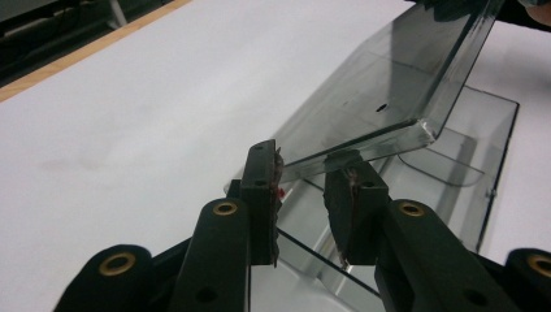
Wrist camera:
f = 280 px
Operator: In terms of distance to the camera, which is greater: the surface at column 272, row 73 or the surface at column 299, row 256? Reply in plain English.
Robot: Depth comparison of the surface at column 272, row 73 and the surface at column 299, row 256: the farther is the surface at column 272, row 73.
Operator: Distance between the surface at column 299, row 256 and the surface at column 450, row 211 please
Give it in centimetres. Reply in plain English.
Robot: Between the surface at column 299, row 256 and the surface at column 450, row 211, the distance is 11.5 cm.
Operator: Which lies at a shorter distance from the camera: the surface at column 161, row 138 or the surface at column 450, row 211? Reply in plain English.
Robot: Of the surface at column 161, row 138 and the surface at column 450, row 211, the lower depth value goes to the surface at column 450, row 211.
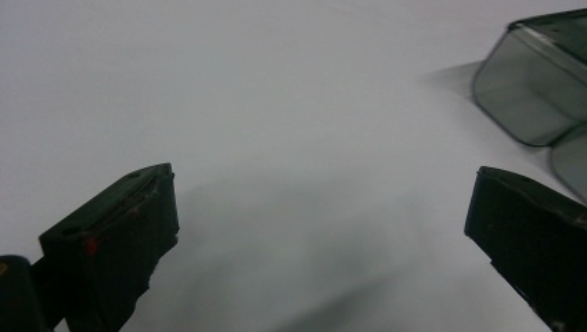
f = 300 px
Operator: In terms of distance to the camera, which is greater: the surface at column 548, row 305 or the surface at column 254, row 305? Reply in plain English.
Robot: Depth comparison of the surface at column 548, row 305 and the surface at column 254, row 305: the farther is the surface at column 254, row 305.
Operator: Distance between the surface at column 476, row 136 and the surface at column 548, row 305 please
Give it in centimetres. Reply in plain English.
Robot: Between the surface at column 476, row 136 and the surface at column 548, row 305, the distance is 13.1 cm.
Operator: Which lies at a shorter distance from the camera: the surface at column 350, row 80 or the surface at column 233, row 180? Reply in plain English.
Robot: Of the surface at column 350, row 80 and the surface at column 233, row 180, the lower depth value goes to the surface at column 233, row 180.
